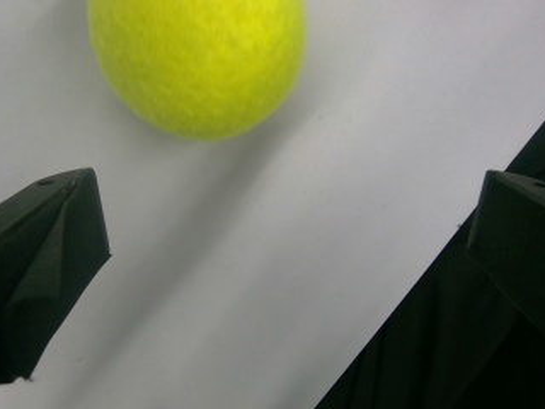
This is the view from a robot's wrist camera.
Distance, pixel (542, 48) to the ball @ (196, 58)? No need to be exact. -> 8 inches.
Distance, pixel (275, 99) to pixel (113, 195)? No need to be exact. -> 3 inches.
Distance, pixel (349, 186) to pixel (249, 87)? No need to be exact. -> 4 inches.
